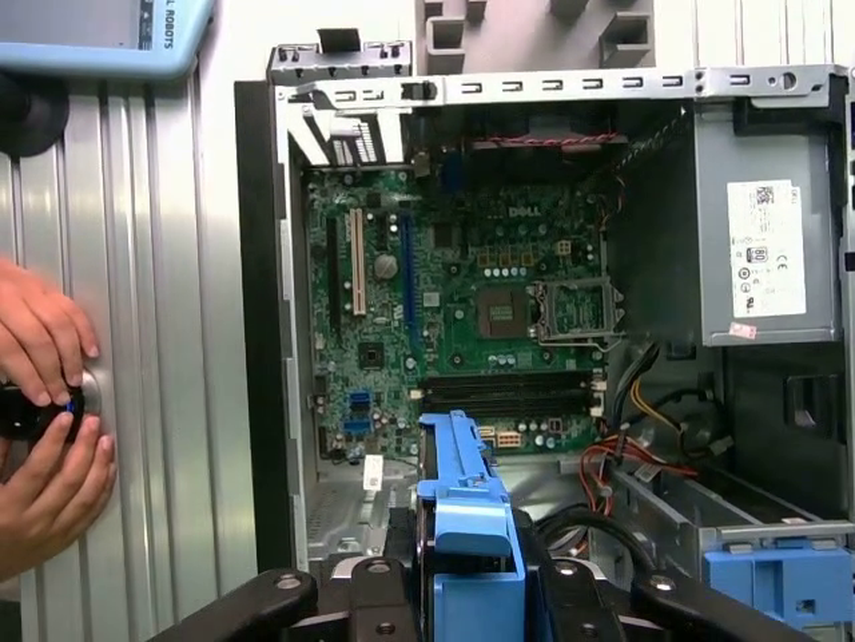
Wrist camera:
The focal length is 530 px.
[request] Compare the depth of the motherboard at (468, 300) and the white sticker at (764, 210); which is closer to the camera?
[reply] the white sticker
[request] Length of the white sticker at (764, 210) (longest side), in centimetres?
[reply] 7.7 centimetres
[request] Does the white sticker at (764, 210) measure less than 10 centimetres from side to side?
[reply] yep
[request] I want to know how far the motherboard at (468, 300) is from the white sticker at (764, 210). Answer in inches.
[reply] 8.6 inches
